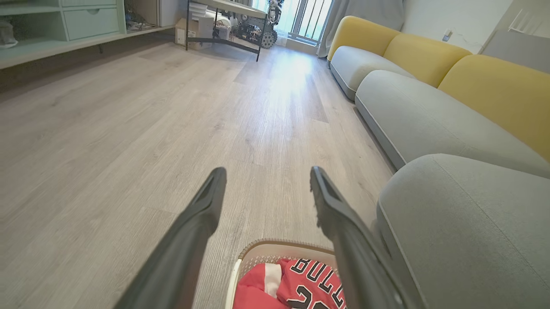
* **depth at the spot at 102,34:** 4 feet.
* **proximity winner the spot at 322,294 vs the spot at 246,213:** The spot at 322,294.
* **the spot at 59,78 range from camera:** 4 feet.
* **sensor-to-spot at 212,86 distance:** 5 feet.
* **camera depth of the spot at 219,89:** 5 feet.
